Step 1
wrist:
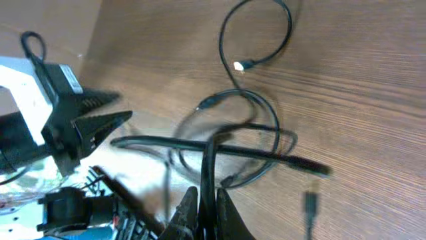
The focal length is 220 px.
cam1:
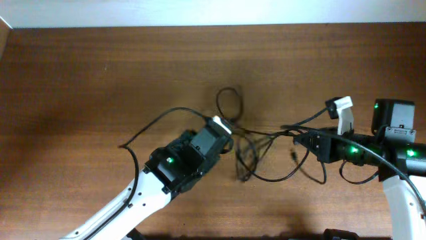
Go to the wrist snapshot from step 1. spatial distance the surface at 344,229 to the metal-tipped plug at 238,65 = 11 in
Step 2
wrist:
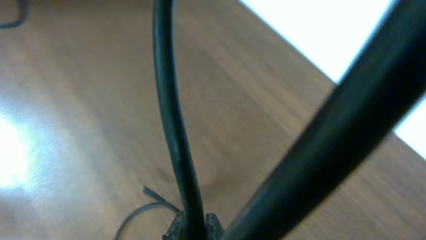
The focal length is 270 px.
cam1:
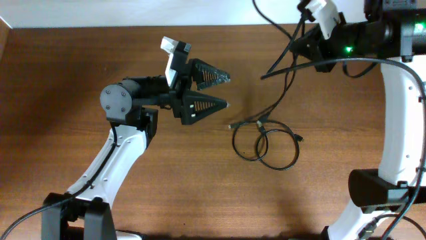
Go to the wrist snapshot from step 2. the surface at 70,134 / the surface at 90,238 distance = 8 in
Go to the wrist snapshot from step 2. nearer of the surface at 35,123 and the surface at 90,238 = the surface at 90,238
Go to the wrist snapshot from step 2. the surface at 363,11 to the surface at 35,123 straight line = 24 in
